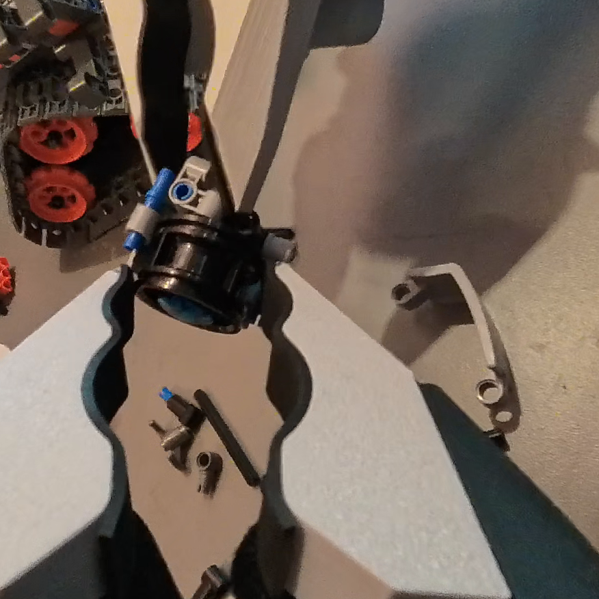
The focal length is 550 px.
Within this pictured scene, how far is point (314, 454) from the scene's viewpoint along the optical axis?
8.0 cm

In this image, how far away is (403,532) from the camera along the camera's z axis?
7.1 cm

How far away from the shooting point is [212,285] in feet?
0.430

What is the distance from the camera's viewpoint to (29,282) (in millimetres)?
314

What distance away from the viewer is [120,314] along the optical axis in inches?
4.47

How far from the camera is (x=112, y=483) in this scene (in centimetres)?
7.0

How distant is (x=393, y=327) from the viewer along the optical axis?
0.198m

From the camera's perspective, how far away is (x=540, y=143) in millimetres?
201

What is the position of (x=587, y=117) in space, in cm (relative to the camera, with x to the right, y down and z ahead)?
(8.6, -5.6, 19.7)

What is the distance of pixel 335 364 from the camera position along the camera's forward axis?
10.0 cm
